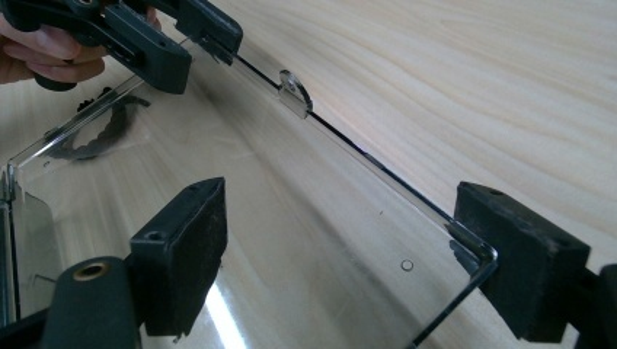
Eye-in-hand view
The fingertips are 1.5 inches off the tabletop.
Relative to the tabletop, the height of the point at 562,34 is 0.0 inches.
